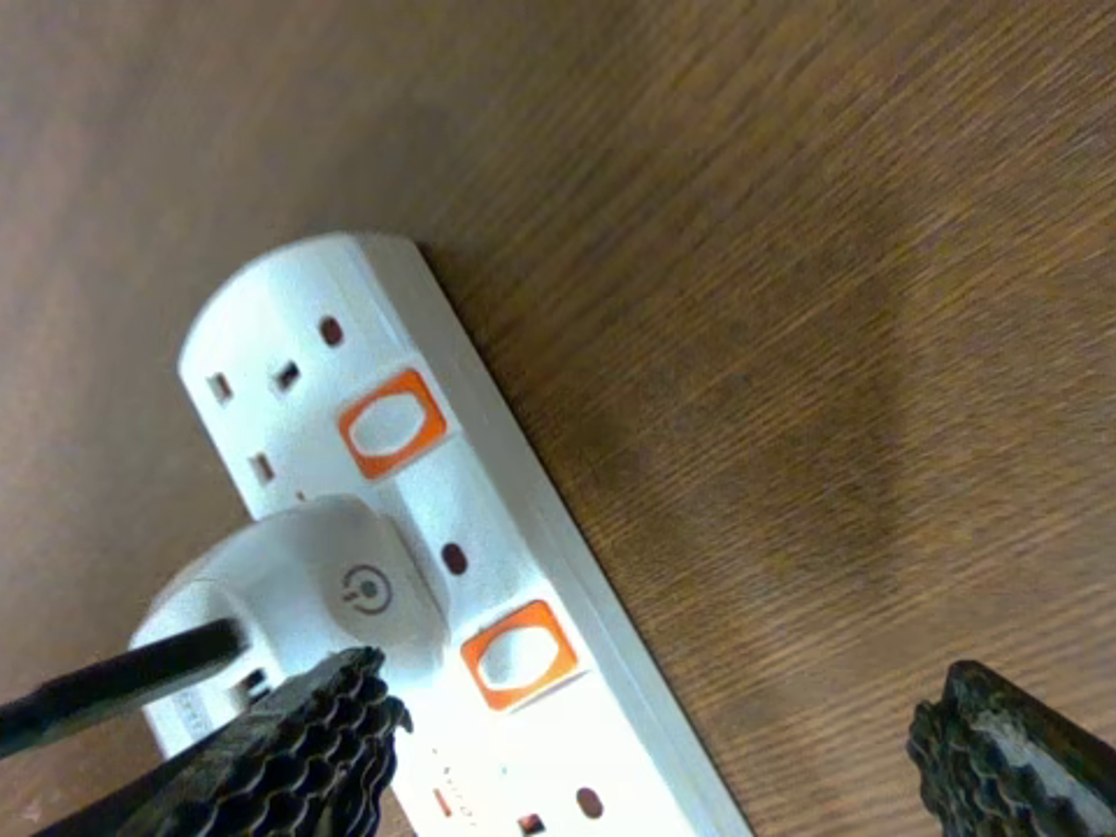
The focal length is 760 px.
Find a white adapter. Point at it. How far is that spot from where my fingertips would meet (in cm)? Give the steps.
Where the fingertips would meet: pixel (665, 693), depth: about 9.5 cm
White adapter: pixel (412, 554), depth: about 15.4 cm
Forward = object depth - fingertip depth = 15.4 - 9.5 = 5.9 cm
Right of the fingertips: about -5.2 cm
Down from the fingertips: about -0.7 cm
Distance = sqrt(forward^2 + right^2 + down^2) = sqrt(5.9^2 + (-5.2)^2 + (-0.7)^2) = 7.9 cm
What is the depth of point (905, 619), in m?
0.14
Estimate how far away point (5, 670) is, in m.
0.32
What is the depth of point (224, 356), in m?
0.17
